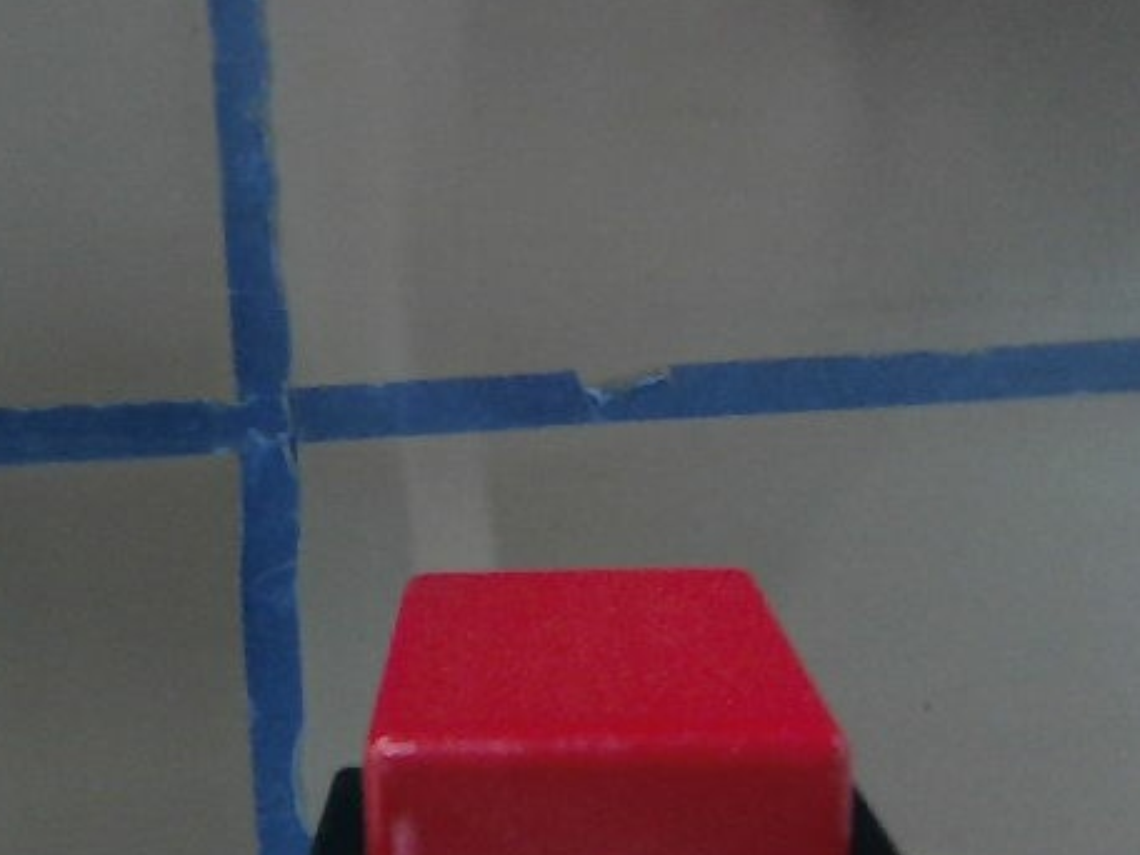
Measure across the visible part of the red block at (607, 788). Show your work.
Real span: about 5.3 cm
Endpoints: (368, 788), (848, 788)
Span in the image = 848 - 368 = 480 px
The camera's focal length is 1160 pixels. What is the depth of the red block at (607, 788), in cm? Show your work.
Distance from the camera = focal length * real span / span in the image = 1160 * 5.3 / 480 = 12.8 cm
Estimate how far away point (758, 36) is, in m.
0.195
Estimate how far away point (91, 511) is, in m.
0.199
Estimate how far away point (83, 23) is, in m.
0.185
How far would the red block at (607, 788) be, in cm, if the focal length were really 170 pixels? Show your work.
Distance from the camera = focal length * real span / span in the image = 170 * 5.3 / 480 = 1.9 cm
